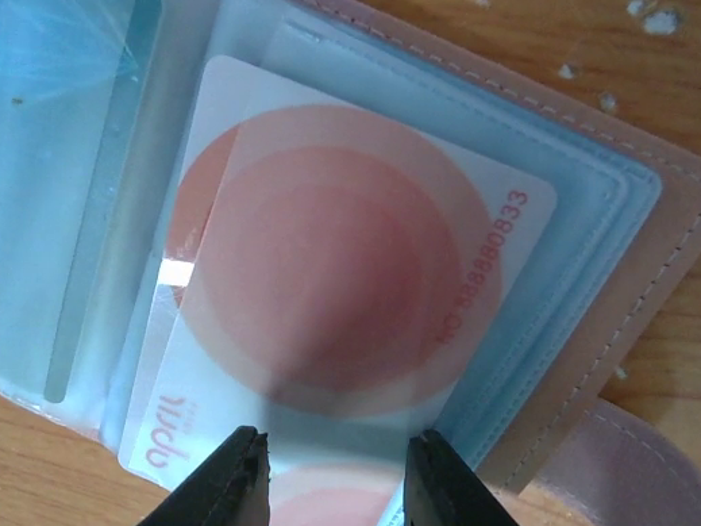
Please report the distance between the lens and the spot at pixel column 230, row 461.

7.8 cm

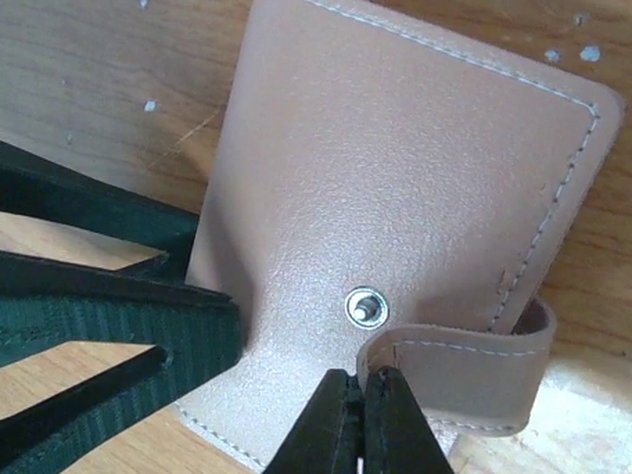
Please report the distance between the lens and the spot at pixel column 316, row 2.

10.1 cm

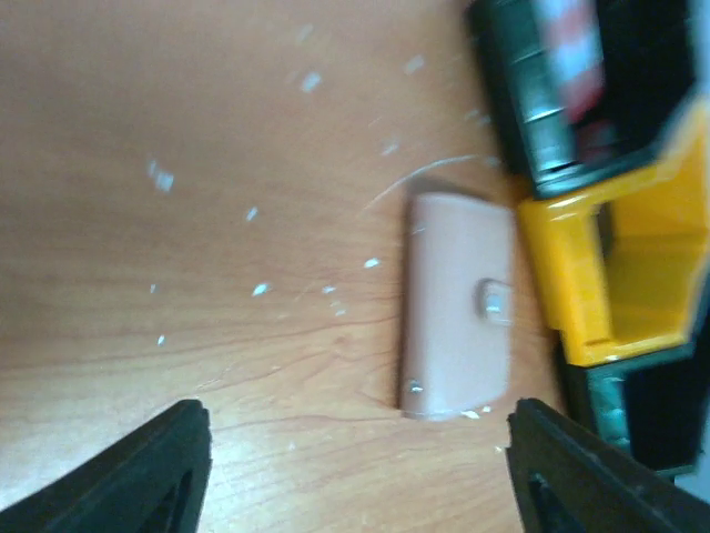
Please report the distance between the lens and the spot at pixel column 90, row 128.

12.1 cm

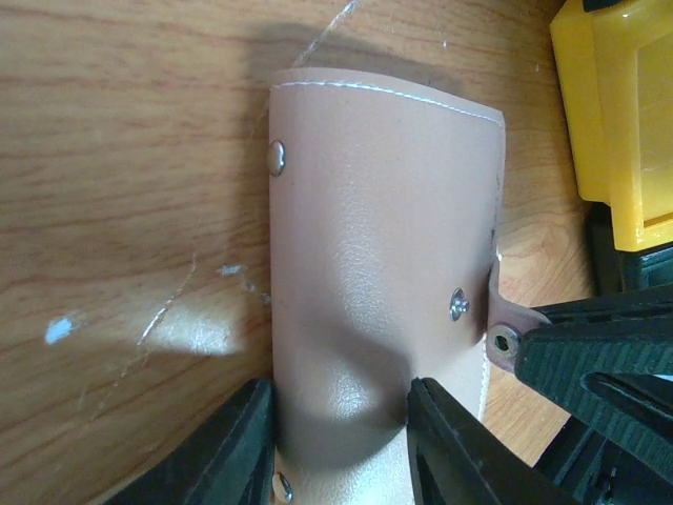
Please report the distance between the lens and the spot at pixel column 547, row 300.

21.8 cm

